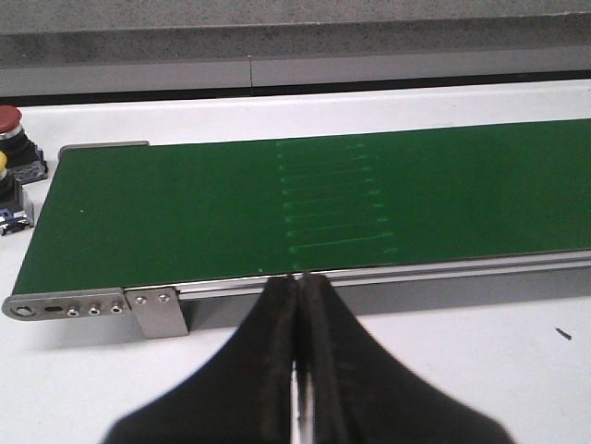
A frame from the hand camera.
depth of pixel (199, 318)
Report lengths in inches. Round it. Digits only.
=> 15
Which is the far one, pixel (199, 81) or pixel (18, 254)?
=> pixel (199, 81)
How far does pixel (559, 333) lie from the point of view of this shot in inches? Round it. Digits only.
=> 14
